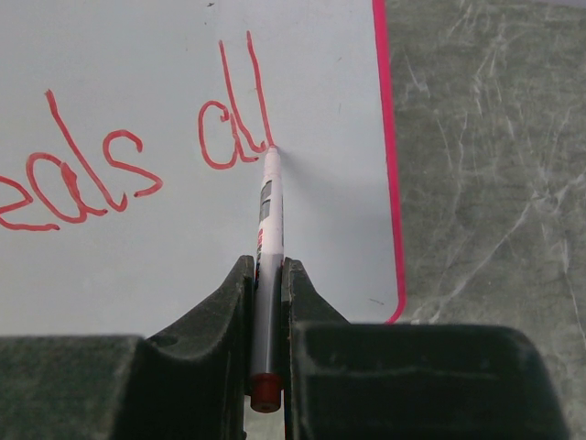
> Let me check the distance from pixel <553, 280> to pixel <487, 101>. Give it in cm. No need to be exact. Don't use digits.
nineteen centimetres
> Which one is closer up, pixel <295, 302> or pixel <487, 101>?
pixel <295, 302>
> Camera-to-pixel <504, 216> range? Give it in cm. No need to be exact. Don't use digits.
thirty-eight centimetres
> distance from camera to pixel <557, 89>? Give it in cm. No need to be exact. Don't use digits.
forty-two centimetres
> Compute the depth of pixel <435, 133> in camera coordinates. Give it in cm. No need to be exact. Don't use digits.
forty centimetres
